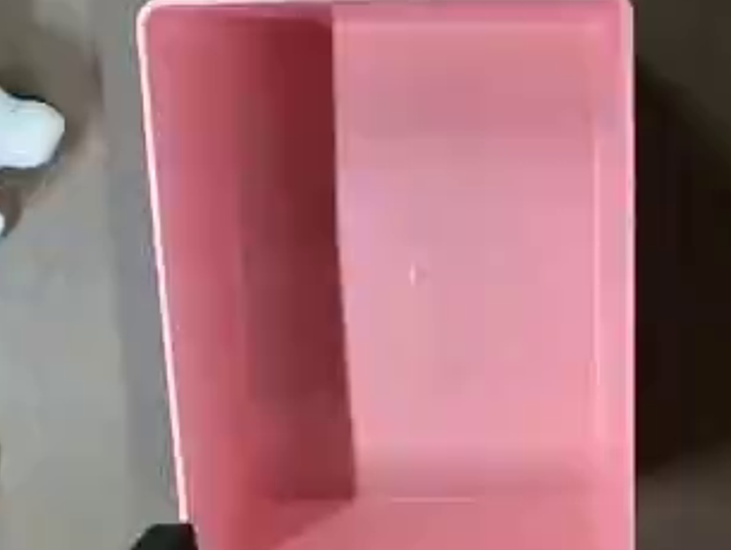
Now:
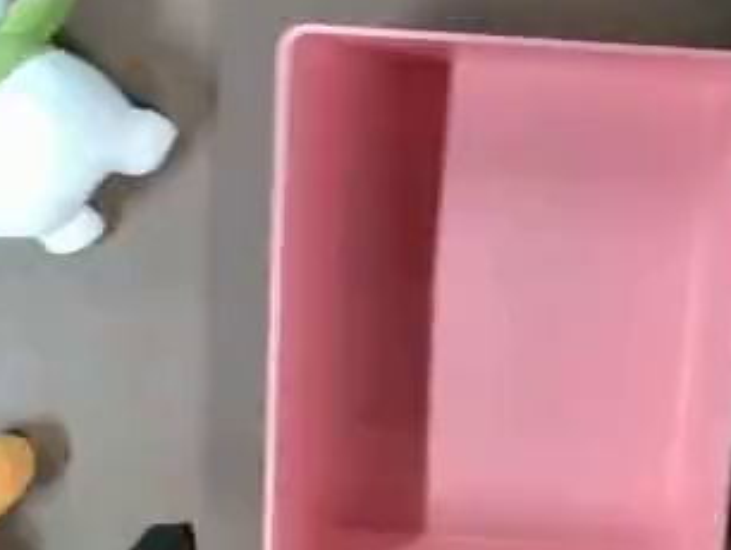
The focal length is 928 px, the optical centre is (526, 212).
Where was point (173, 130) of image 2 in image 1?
[59, 118]
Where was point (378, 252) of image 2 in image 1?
[278, 222]
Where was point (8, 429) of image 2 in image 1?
out of view
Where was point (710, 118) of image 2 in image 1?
[597, 57]
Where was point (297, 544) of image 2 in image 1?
[219, 518]
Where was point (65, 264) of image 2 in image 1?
out of view
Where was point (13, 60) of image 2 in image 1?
out of view
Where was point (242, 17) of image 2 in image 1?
out of view
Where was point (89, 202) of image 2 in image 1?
out of view
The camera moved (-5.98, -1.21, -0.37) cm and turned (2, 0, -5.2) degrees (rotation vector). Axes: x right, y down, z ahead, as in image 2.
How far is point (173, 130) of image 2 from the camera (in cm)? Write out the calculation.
In image 1: (59, 118)
Lens distortion: small
With the camera's turn undone = (59, 118) rotated by (-2, 0, 5.2) degrees = (70, 109)
Shift in x = 70 - 173 = -103 px
Pixels from centre = 70 - 526 = -456 px
Depth = (focal length * move right - pixels from centre * move ahead) / shift = (928 * (-5.98) - (-456) * (-0.37)) / (-103) = (-5549.44 - 168.72) / (-103) = -5718.16 / (-103) = 55.5 cm
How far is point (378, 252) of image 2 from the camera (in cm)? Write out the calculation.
In image 1: (278, 222)
Lens distortion: small
With the camera's turn undone = (278, 222) rotated by (-2, 0, 5.2) degrees = (277, 232)
Shift in x = 277 - 378 = -101 px
Pixels from centre = 277 - 526 = -249 px
Depth = (focal length * move right - pixels from centre * move ahead) / shift = (928 * (-5.98) - (-249) * (-0.37)) / (-101) = (-5549.44 - 92.13) / (-101) = -5641.57 / (-101) = 55.9 cm
